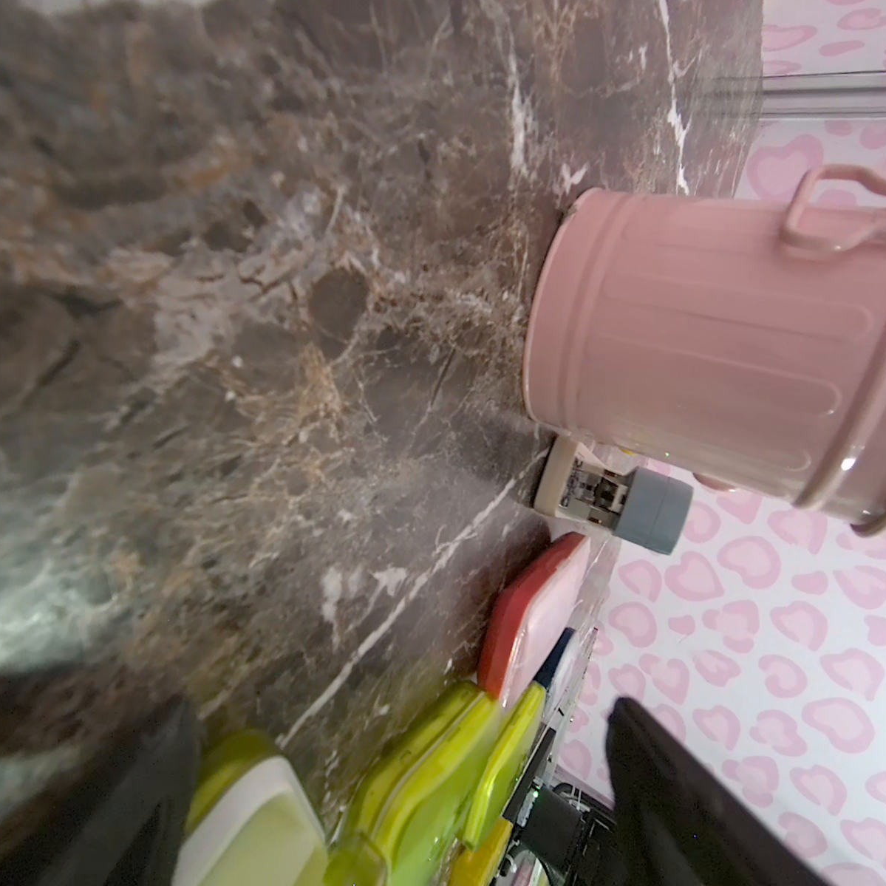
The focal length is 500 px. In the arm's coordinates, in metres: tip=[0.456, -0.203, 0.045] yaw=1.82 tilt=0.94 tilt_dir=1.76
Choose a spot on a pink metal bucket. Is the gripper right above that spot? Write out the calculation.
Pink metal bucket: pixel (773, 345)
Where the gripper would land: (278, 631)
Gap right in the picture ≈ 0.125 m
Gap up in the picture ≈ 0.044 m
Picture right, in the arm's axes = (cos(yaw), sin(yaw)) = (cos(1.82), sin(1.82)) = (-0.247, 0.969)
Picture up, in the arm's axes = (-sin(yaw), cos(yaw)) = (-0.969, -0.247)
Move = gap right × picture right + gap up × picture up = 0.125 × (-0.247, 0.969) + 0.044 × (-0.969, -0.247) = (-0.074, 0.110) m
Target = tip + move = (0.456, -0.203) + (-0.074, 0.110) = (0.382, -0.093) m
Length of the move = √((-0.074)² + 0.110²) = 0.133 m
Lined up (within 0.02 m)? 0.133 ≥ 0.02, so no
